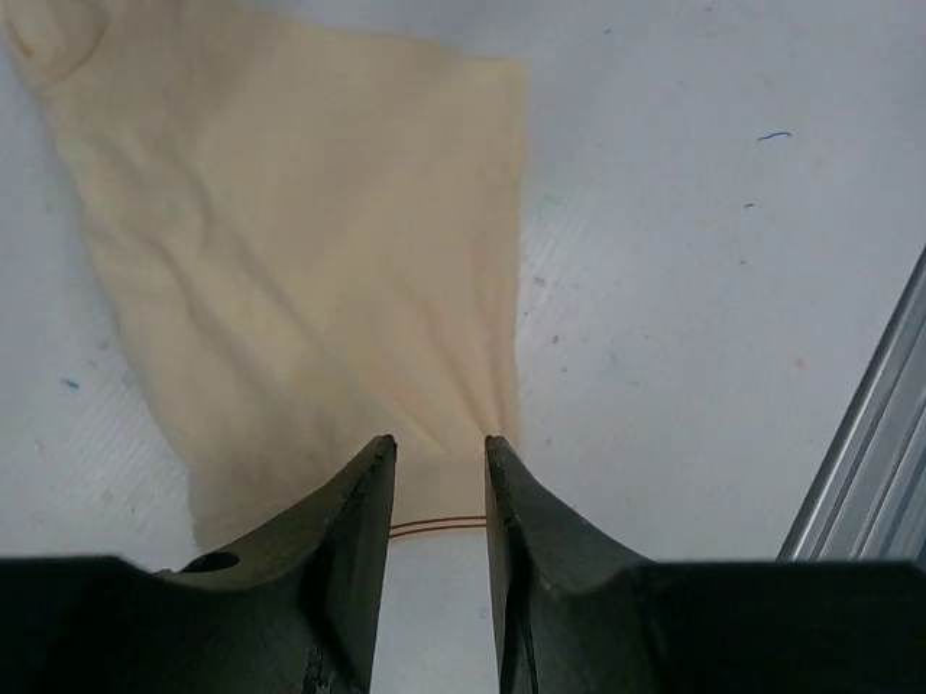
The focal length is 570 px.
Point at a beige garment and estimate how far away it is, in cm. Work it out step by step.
Location: (300, 188)
Opposite edges: (100, 274), (515, 274)
Size in the image = 515 - 100 = 415 px
Real size ≈ 17.5 cm
Depth = focal length × real size / size in the image = 570 × 17.5 / 415 = 24.0 cm
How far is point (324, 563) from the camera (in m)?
0.073
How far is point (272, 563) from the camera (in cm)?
7.1
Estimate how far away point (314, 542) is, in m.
0.079
